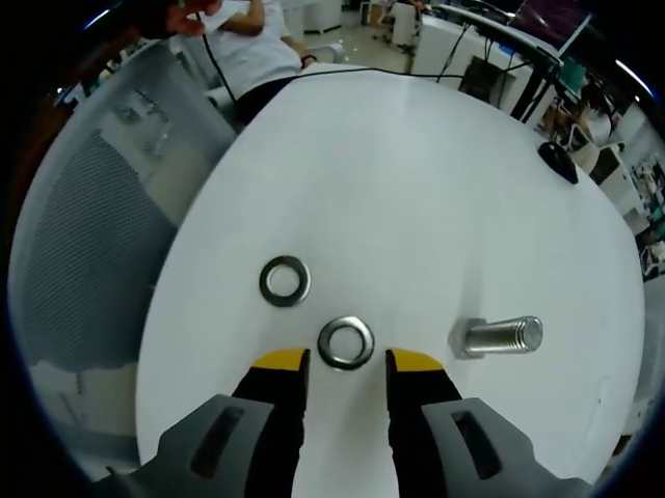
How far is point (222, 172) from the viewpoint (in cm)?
18.4

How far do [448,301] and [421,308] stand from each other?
0.02 meters

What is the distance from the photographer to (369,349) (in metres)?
0.13

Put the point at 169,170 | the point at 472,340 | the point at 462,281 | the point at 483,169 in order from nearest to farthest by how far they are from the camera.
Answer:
the point at 472,340 → the point at 462,281 → the point at 169,170 → the point at 483,169

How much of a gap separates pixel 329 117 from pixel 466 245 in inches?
7.58

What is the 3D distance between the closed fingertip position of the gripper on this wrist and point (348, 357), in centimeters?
0.4

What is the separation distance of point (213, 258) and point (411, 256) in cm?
15.0

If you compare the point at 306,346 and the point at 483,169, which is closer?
the point at 306,346

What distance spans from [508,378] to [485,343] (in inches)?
2.91

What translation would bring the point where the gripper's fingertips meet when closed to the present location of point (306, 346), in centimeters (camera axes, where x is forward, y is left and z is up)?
(0.5, 2.5, 0.3)

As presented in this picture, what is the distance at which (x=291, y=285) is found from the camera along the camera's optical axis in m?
0.14

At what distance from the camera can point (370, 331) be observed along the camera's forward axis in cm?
13.4

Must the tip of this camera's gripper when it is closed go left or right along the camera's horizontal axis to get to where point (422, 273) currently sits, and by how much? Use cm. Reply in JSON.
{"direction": "right", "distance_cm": 5.5}

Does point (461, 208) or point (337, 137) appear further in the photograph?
point (337, 137)

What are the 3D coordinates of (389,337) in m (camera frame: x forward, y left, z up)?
(0.133, -0.032, -0.054)

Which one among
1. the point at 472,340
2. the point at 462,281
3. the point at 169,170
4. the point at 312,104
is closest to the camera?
the point at 472,340

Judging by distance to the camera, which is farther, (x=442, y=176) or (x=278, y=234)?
(x=442, y=176)

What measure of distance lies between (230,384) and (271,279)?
3.23 inches

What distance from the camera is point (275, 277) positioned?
14.7 cm

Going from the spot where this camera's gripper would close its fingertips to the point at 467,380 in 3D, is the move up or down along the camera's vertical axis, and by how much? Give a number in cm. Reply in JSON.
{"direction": "down", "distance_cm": 2.9}

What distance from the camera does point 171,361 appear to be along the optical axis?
0.393ft

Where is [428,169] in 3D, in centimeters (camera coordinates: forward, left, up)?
(18.5, -8.4, 8.0)

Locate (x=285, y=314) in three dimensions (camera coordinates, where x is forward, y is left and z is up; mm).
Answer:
(138, 36, -40)

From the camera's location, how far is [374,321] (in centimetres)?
13.7

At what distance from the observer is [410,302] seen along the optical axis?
0.14m

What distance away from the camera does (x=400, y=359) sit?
91mm

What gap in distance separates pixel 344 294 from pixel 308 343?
40mm
